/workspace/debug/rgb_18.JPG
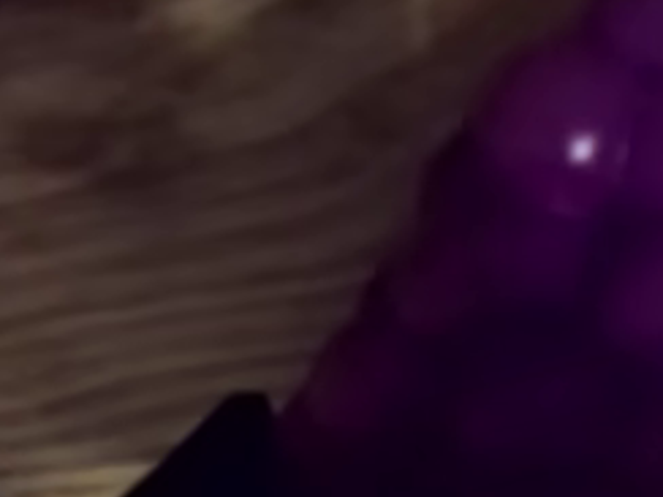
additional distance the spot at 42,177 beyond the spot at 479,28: 2.2 cm
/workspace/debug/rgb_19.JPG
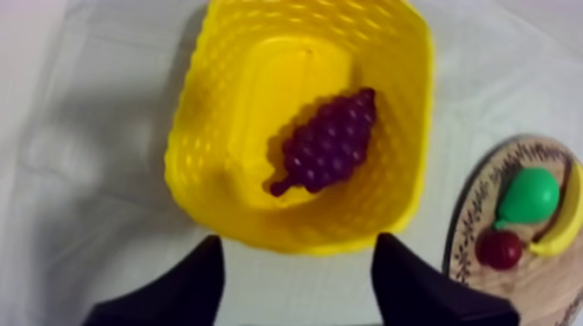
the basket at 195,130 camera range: 24.6 cm
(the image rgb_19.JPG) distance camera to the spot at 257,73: 34.6 cm
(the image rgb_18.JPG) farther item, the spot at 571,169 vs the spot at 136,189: the spot at 136,189
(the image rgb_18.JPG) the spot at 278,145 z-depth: 15.2 cm
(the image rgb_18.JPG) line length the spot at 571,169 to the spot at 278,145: 6.0 cm
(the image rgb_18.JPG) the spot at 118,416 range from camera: 18.2 cm
